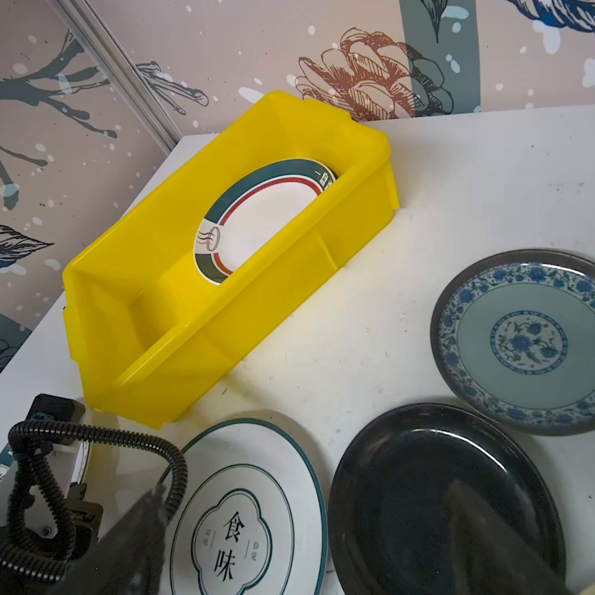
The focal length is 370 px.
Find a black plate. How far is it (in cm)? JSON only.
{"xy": [425, 445], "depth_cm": 28.5}
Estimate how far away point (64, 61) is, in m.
0.651
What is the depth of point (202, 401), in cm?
40.2
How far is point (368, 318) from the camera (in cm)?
37.6
